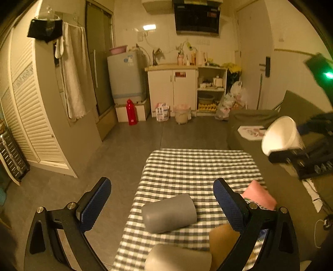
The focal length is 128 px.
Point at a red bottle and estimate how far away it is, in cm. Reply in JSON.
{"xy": [131, 113], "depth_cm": 177.7}
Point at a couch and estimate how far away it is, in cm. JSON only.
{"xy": [260, 118], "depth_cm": 90.9}
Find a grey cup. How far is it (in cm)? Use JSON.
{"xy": [170, 212], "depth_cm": 21.0}
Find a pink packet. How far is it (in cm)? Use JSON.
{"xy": [259, 196], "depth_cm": 21.0}
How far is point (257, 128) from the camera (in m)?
0.901
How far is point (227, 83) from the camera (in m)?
1.667
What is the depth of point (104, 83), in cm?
153.0
